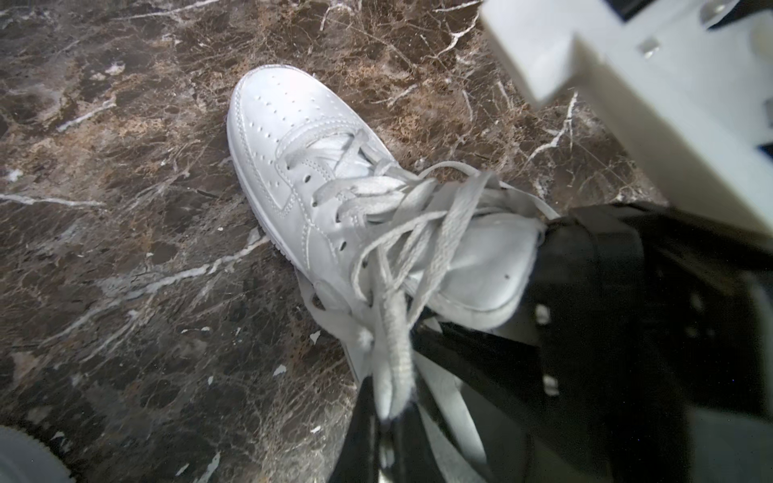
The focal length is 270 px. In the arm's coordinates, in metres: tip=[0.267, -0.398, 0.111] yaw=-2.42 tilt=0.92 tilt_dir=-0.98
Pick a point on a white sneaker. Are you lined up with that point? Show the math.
White sneaker: pixel (320, 183)
Going straight down, the gripper lands at: (356, 379)
Offset right in the picture ≈ -0.029 m
Offset up in the picture ≈ 0.093 m
Picture right, in the arm's axes = (cos(yaw), sin(yaw)) = (cos(-2.42), sin(-2.42)) = (-0.751, -0.661)
Picture up, in the arm's axes = (-sin(yaw), cos(yaw)) = (0.661, -0.751)
Move = offset right · picture right + offset up · picture up = -0.029 · (-0.751, -0.661) + 0.093 · (0.661, -0.751) = (0.083, -0.051) m
New position = tip + move = (0.267, -0.398) + (0.083, -0.051) = (0.350, -0.449) m
Length of the move = √(0.083² + (-0.051)²) = 0.097 m
Lined up (within 0.02 m)? 0.097 ≥ 0.02, so no
